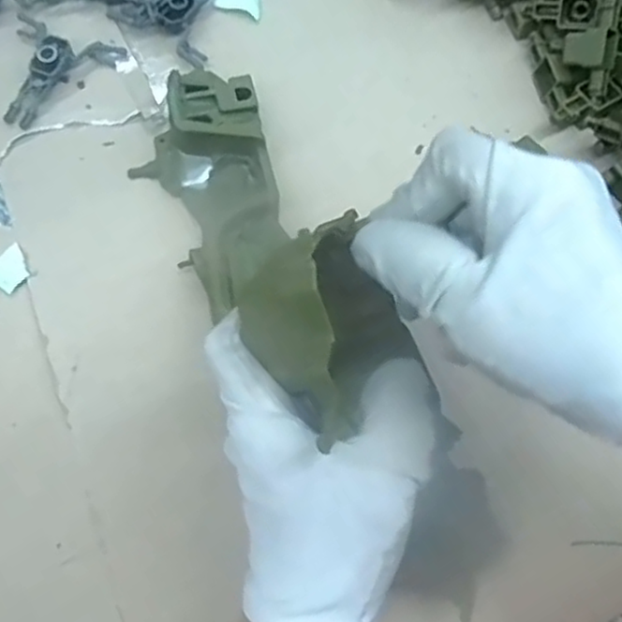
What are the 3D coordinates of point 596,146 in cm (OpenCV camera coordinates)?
(17.0, -9.8, 42.5)

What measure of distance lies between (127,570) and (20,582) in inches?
2.02

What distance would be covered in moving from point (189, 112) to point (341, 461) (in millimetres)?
244

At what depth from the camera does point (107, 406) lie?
14.06 inches

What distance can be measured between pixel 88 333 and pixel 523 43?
331mm

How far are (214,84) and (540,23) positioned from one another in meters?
0.214

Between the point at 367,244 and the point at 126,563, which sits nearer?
the point at 367,244

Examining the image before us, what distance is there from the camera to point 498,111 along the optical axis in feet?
1.459

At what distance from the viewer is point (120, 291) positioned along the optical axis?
0.385m

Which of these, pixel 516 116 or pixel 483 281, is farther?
pixel 516 116

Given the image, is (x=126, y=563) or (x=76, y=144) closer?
(x=126, y=563)

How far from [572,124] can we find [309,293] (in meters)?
0.273

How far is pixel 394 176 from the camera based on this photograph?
419 millimetres

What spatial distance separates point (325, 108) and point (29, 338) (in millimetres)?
223

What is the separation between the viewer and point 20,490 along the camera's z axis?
0.343 m

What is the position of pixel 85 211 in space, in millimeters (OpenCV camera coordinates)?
(-131, -58, 404)

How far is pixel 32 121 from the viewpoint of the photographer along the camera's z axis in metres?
0.420

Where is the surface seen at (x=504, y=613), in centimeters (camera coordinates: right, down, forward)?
(9.2, 14.4, 33.9)

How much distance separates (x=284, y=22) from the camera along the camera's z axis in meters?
0.461

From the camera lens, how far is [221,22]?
0.460 m

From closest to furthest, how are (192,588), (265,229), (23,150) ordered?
(192,588) → (265,229) → (23,150)

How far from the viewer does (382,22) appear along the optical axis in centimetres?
46.8

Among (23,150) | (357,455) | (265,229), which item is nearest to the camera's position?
(357,455)
